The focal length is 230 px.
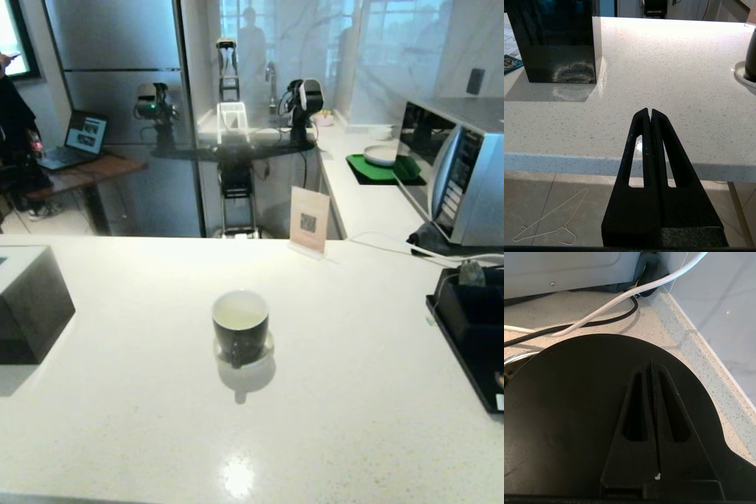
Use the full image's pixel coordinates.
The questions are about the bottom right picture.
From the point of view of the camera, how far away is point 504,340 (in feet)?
1.036

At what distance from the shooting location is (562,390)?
116 mm

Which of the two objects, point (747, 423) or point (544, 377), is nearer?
point (544, 377)

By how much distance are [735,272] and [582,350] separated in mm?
254

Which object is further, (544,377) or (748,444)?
(748,444)

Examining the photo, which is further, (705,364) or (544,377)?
(705,364)

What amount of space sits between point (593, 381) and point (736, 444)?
0.292 m

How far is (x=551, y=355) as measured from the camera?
0.124 m

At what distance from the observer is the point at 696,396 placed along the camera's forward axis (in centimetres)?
13.3

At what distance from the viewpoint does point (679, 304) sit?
39.7 centimetres

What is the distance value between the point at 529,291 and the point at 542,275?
0.103 ft

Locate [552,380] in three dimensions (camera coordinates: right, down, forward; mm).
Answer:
(-40, 2, 117)

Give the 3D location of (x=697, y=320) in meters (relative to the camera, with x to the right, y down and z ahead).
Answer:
(0.111, -0.093, 0.368)

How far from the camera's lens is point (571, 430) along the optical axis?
108 millimetres

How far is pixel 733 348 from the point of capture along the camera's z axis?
0.323 m

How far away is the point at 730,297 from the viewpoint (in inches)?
11.91

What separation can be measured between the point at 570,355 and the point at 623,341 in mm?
34
